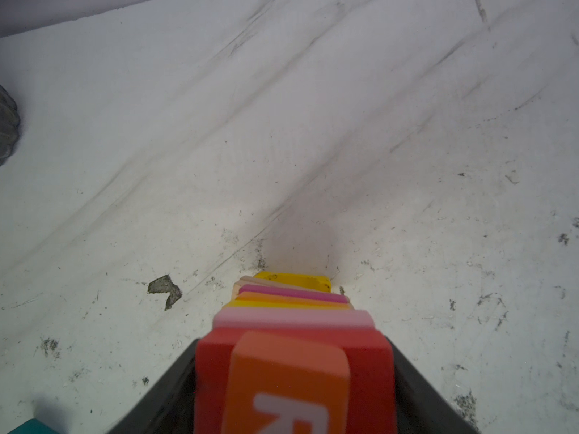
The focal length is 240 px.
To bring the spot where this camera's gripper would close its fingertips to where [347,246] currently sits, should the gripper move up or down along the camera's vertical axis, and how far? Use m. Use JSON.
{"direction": "up", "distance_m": 0.025}

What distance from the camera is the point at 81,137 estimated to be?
0.239 metres

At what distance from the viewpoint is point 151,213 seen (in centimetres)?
22.4

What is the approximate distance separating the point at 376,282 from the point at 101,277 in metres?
0.244

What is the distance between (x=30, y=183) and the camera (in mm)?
241

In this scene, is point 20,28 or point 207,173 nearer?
point 207,173

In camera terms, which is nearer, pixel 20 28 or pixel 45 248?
pixel 45 248

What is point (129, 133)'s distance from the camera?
23.3cm

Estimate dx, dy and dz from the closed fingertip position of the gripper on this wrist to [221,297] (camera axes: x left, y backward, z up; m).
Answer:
(0.057, -0.116, -0.016)

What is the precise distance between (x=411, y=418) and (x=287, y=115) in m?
0.207

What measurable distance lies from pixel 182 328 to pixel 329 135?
0.203 metres

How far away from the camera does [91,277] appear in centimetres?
22.6

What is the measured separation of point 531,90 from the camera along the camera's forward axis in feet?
0.651

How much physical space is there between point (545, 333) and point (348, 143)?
199mm

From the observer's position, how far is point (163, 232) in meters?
0.222

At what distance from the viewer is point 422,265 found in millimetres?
197

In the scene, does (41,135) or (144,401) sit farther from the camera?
(41,135)

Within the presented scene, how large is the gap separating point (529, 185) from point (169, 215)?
301 mm

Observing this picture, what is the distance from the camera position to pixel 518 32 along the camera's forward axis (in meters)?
0.203

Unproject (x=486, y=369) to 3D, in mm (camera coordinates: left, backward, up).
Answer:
(-147, -187, -106)

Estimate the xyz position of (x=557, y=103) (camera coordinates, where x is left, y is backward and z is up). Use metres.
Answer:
(-0.215, -0.196, 0.086)

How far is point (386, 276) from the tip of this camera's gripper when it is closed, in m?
0.131

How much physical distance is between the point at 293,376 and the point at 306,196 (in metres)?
0.161

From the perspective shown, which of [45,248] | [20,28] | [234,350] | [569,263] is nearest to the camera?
[234,350]

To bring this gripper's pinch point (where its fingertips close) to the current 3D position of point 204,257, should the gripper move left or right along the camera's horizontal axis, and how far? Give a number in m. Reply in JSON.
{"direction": "left", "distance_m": 0.073}

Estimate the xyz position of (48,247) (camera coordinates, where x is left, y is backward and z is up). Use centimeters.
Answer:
(23.2, -23.3, -2.8)

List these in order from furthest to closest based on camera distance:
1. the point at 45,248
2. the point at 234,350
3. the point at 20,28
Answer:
1. the point at 20,28
2. the point at 45,248
3. the point at 234,350
